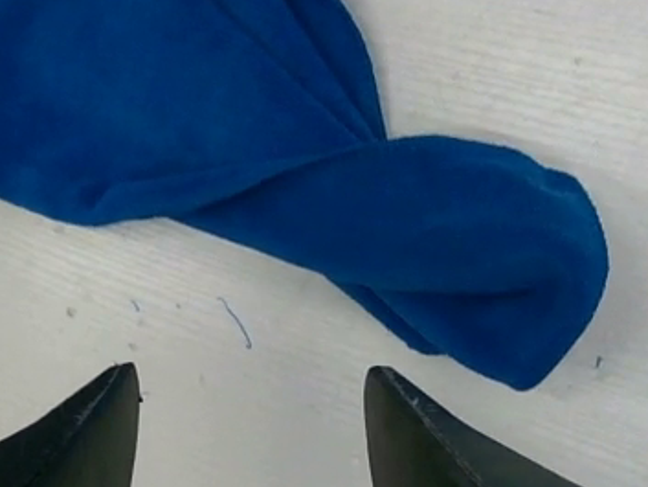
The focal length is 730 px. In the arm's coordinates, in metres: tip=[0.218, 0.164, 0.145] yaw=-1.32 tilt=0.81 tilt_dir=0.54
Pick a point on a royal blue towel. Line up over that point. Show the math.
Royal blue towel: pixel (44, 13)
Spot straight below the gripper: (356, 307)
Gap right in the picture: about -0.124 m
Gap up in the picture: about 0.114 m
Picture right, in the arm's axes = (cos(yaw), sin(yaw)) = (cos(-1.32), sin(-1.32)) = (0.248, -0.969)
Picture up, in the arm's axes = (-sin(yaw), cos(yaw)) = (0.969, 0.248)
Move = gap right * picture right + gap up * picture up = -0.124 * (0.248, -0.969) + 0.114 * (0.969, 0.248) = (0.080, 0.148) m
Target = tip + move = (0.218, 0.164) + (0.080, 0.148) = (0.298, 0.312) m
Length of the move = sqrt(0.080^2 + 0.148^2) = 0.168 m
Lined up to begin with (within 0.02 m)? 0.168 >= 0.02, so no
